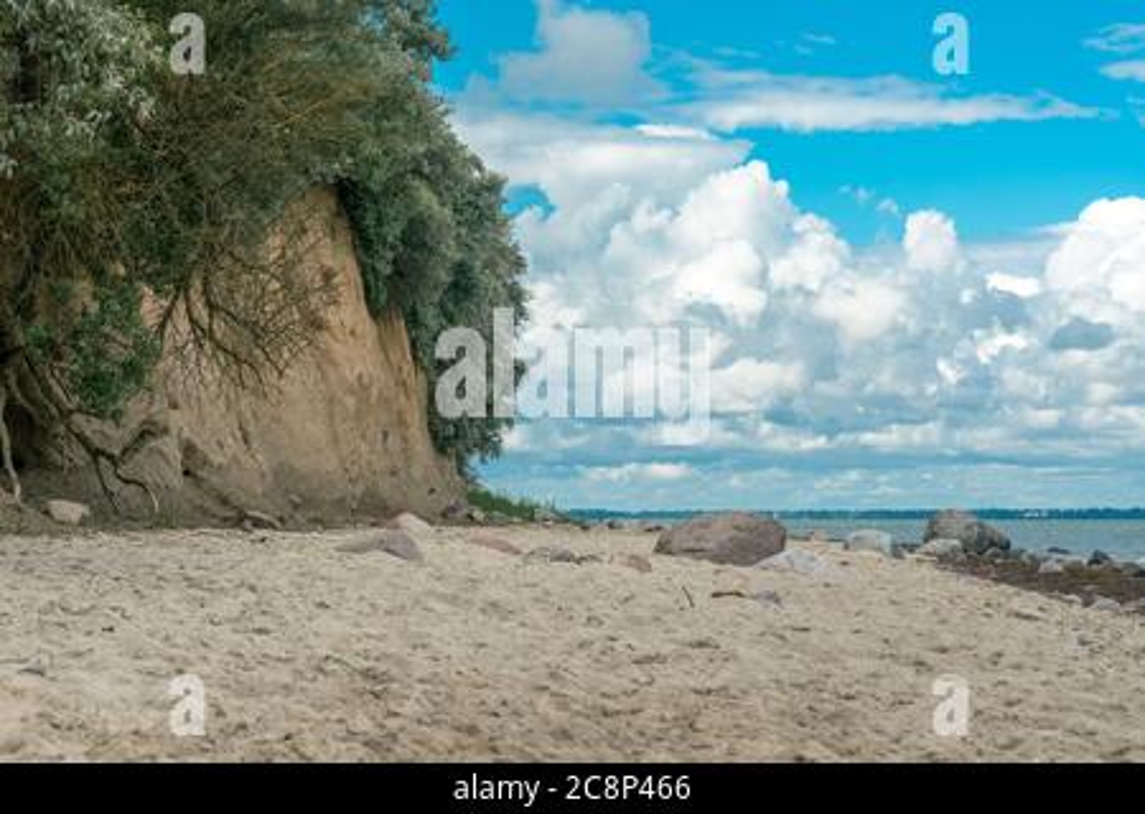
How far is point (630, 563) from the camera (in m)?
15.79
